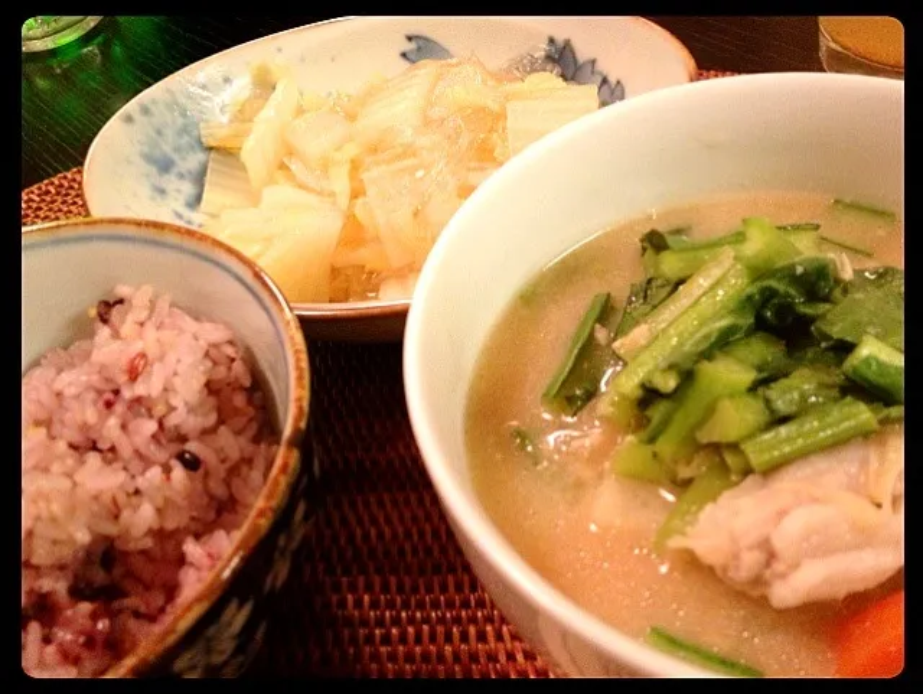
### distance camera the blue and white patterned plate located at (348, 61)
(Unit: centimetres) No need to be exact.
48 cm.

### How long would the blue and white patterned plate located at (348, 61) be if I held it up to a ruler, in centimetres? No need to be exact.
20 cm.

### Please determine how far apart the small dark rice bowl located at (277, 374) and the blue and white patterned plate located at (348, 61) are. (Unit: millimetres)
208 mm.

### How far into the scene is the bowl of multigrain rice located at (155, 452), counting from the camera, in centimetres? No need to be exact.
30 cm.

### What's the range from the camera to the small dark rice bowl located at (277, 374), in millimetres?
302 mm.

